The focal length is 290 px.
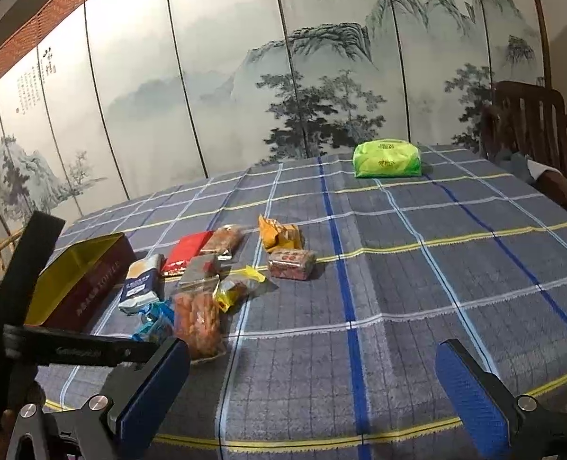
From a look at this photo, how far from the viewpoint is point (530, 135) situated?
1004 mm

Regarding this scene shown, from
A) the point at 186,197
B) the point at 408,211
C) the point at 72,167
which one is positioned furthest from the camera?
the point at 72,167

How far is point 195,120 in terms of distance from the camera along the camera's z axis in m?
1.258

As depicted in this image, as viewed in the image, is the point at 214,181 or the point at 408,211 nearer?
the point at 408,211

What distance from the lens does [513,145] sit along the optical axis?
1017 millimetres

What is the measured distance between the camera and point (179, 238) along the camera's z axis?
497 mm

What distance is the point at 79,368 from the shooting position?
0.250m

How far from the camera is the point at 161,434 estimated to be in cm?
17.9

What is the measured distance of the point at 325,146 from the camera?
1269 mm

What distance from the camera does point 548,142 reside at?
3.224 feet

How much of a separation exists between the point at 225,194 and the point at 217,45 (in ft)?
2.832

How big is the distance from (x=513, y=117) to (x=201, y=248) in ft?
4.798

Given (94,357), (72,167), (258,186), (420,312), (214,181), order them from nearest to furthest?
(94,357) → (420,312) → (258,186) → (214,181) → (72,167)

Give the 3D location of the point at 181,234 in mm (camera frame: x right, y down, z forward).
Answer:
(-186, 7, 510)

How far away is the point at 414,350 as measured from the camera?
0.201 m

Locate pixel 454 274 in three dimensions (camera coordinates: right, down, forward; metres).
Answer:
(0.177, 0.044, 0.265)

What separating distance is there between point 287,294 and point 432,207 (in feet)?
0.882

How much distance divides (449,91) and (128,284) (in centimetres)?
145.9

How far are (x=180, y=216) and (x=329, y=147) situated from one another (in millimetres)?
856

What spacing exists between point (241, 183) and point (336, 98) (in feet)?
2.400

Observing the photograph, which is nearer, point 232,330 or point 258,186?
point 232,330

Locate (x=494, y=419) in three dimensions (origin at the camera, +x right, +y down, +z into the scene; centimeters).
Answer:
(5.6, 5.1, 5.1)

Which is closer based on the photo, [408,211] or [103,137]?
[408,211]
